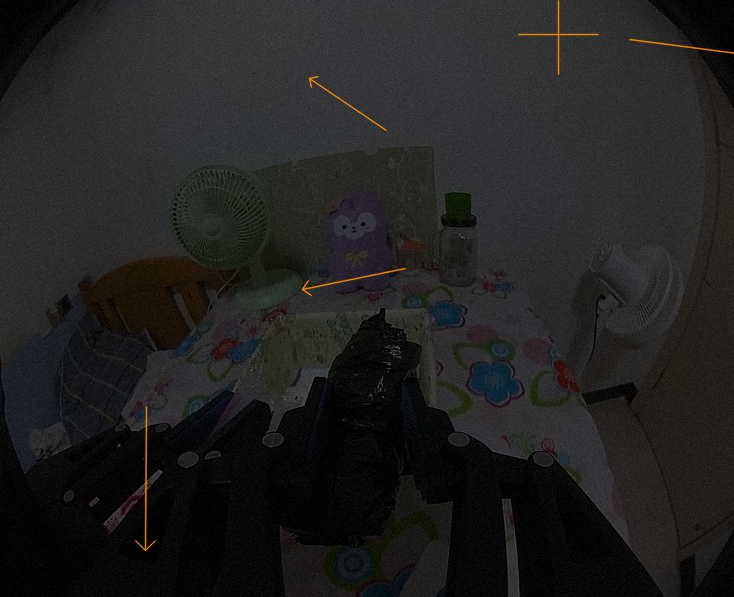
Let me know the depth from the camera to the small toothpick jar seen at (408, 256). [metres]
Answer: 0.596
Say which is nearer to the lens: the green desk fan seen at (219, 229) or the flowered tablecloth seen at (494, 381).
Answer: flowered tablecloth
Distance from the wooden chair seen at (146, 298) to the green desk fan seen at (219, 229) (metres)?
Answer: 0.648
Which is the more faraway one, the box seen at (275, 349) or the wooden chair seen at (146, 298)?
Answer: wooden chair
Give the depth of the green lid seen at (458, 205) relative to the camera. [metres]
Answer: 0.476
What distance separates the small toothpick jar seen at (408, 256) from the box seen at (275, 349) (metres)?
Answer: 0.370
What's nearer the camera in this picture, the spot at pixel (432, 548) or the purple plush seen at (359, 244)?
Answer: spot at pixel (432, 548)
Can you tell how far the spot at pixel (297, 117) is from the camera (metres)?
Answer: 0.517
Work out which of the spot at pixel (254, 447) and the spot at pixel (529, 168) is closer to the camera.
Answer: spot at pixel (254, 447)
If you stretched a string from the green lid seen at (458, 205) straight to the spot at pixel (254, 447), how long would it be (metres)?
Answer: 0.513
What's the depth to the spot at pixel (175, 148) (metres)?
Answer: 0.548
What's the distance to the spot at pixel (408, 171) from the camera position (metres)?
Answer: 0.571
